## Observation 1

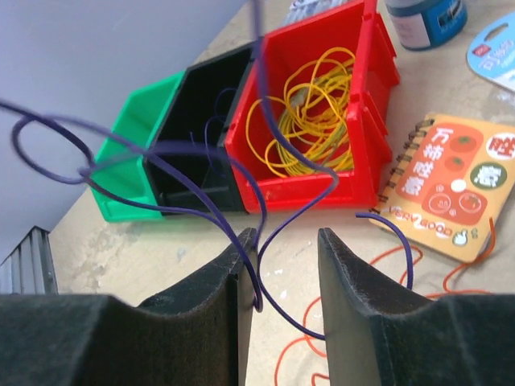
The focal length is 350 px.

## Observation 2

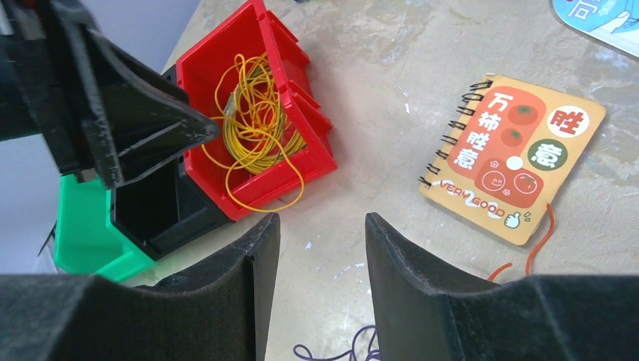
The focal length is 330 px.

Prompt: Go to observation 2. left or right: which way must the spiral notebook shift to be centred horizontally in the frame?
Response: left

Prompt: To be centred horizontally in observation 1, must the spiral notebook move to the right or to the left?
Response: left

